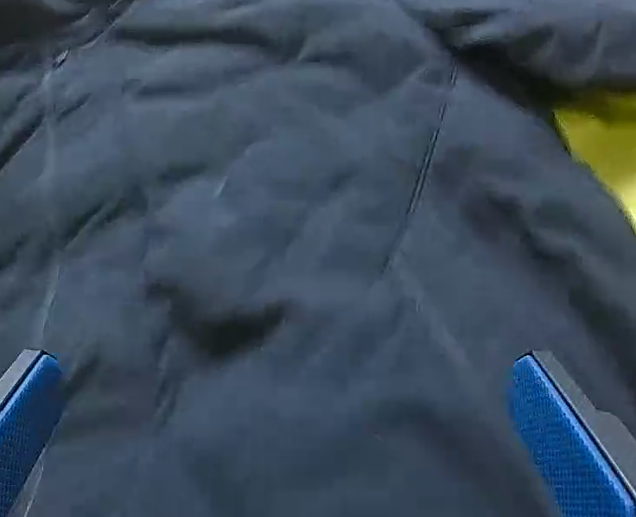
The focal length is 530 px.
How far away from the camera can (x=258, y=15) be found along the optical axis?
310mm

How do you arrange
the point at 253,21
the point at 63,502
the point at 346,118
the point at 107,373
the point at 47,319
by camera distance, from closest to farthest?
the point at 63,502
the point at 107,373
the point at 47,319
the point at 346,118
the point at 253,21

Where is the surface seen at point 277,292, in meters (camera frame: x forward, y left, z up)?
(0.209, 0.016, -0.014)

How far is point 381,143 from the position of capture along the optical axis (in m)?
0.255

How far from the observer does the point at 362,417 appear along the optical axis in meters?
0.163

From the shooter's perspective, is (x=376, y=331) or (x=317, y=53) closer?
(x=376, y=331)

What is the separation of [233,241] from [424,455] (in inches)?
4.96

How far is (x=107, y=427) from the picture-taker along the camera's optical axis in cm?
18.7

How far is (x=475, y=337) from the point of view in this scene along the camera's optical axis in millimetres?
193

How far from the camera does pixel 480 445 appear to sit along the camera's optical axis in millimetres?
154

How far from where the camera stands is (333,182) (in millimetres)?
246

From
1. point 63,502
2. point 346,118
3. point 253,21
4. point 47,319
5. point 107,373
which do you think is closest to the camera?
point 63,502

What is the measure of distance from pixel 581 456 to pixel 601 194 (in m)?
0.159

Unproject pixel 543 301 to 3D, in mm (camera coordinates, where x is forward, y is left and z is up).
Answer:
(198, -90, -19)

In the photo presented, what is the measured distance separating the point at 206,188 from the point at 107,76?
0.446 feet

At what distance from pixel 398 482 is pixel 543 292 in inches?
3.97

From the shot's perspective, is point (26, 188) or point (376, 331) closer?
point (376, 331)

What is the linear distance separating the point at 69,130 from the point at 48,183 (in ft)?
0.134

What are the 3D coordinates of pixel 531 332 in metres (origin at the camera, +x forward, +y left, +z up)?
(0.192, -0.082, -0.030)

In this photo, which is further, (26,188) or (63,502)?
(26,188)

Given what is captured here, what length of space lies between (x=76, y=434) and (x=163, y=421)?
0.129 feet

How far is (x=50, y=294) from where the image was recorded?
9.48 inches

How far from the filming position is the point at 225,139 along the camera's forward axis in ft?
0.898
